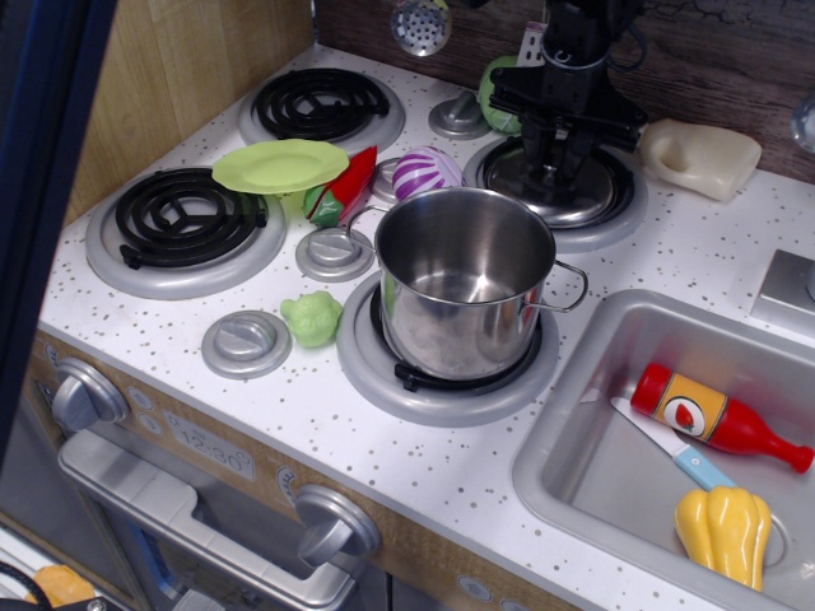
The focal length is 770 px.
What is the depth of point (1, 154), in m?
0.15
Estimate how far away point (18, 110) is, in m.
0.15
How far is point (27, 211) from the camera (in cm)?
16.5
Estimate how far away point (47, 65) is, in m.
0.15
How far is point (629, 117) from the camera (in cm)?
47.8
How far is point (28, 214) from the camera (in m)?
0.17
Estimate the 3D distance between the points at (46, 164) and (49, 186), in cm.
0.5
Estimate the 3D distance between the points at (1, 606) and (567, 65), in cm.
37.7
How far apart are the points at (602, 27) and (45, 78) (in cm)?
34.5
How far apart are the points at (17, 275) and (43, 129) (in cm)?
3.3
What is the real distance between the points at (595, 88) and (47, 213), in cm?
39.1
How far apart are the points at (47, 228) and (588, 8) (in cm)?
33.2
